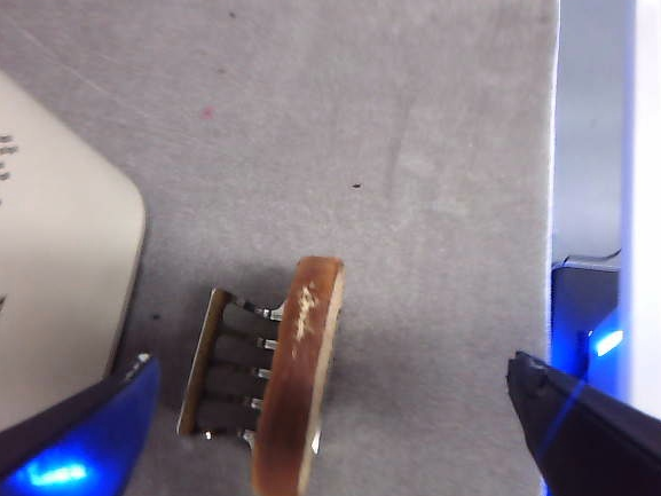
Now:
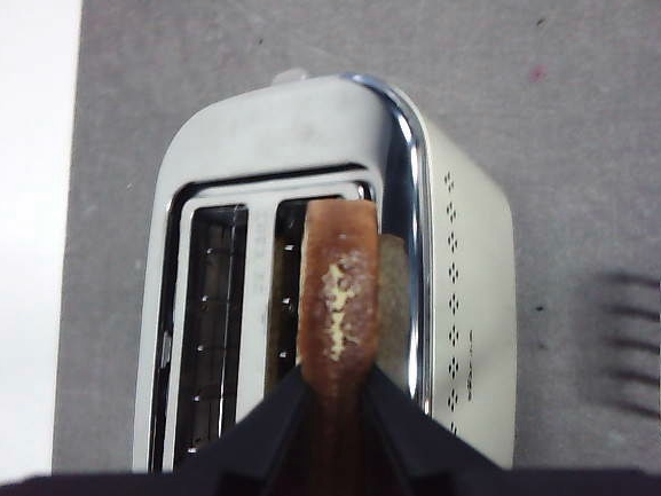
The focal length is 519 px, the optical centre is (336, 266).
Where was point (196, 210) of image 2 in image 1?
out of view
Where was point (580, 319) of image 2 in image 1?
[185, 331]
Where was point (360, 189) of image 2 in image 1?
out of view
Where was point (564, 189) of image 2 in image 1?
[202, 214]
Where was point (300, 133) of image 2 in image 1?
out of view
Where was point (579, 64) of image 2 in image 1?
[240, 114]
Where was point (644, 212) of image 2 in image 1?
[256, 246]
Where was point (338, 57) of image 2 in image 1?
[44, 47]
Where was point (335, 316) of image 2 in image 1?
out of view
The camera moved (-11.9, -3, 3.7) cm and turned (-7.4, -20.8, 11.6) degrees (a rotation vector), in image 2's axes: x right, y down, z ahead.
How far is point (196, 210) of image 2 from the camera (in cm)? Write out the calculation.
Same point in image 1: out of view, so can't triangulate
Estimated depth ≈ 27.0 cm
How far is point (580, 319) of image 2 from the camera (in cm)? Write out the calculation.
Same point in image 1: (185, 331)
Lens distortion: small
With the camera's turn undone = (185, 331) rotated by (7.4, 20.8, -11.6) degrees = (386, 271)
Parallax in x = 386 − 580 = -194 px
Pixels from centre = 386 − 336 = 50 px
Depth = (focal length × move right − pixels from centre × move ahead) ÷ parallax = (519 × (-11.9) − 50 × 3.7) ÷ (-194) = (-6176.1 − 185) ÷ (-194) = -6361.1 ÷ (-194) = 32.8 cm
